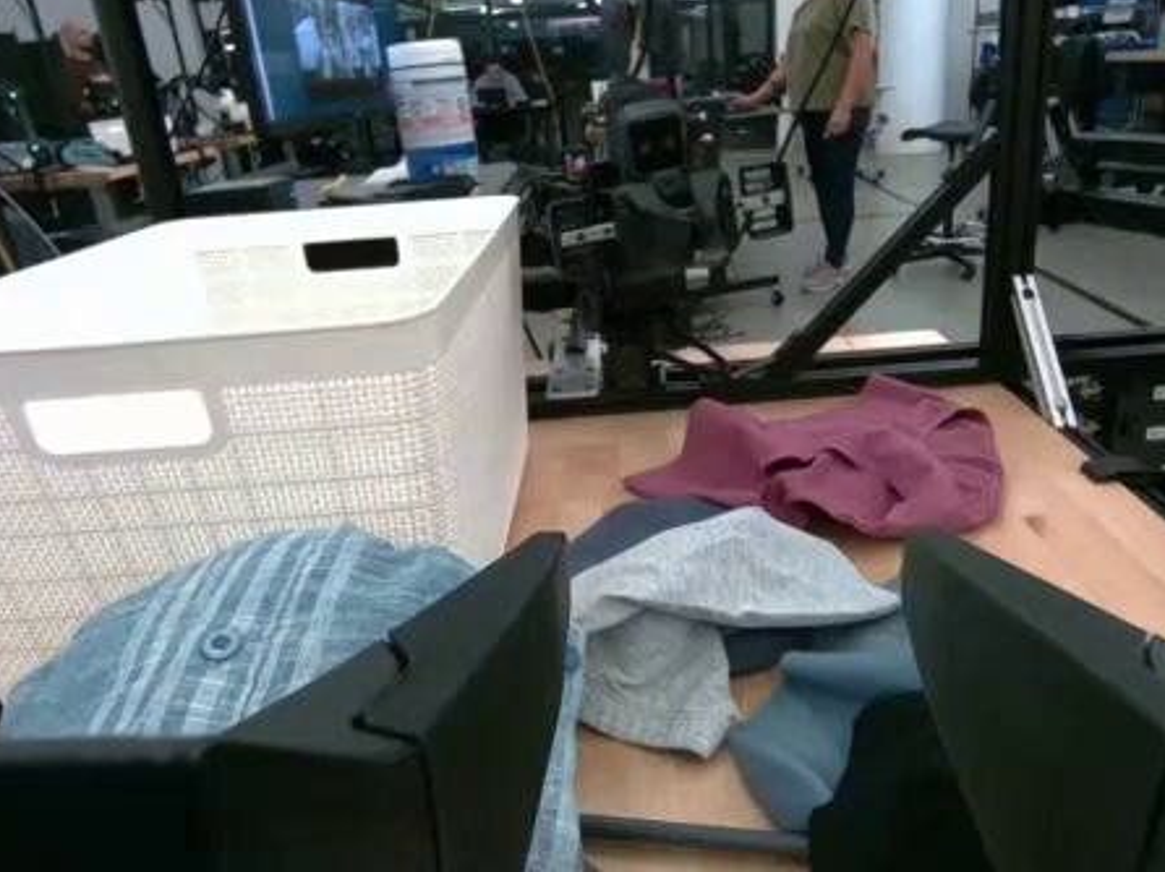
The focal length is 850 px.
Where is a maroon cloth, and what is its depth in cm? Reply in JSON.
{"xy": [886, 463], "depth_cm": 60.8}
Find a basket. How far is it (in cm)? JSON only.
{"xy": [231, 379], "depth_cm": 36.8}
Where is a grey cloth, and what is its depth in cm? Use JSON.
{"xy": [735, 570], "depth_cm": 46.1}
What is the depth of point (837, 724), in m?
0.406
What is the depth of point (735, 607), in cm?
44.3
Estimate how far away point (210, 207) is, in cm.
111.3
